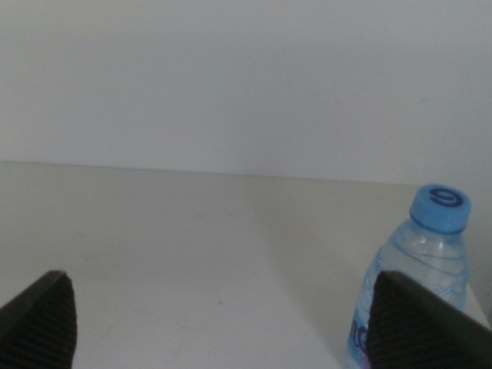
- the blue cap @ column 440, row 207 horizontal side vs hand: right
- forward reach from fingertips to the blue cap @ column 440, row 207: 6.3 in
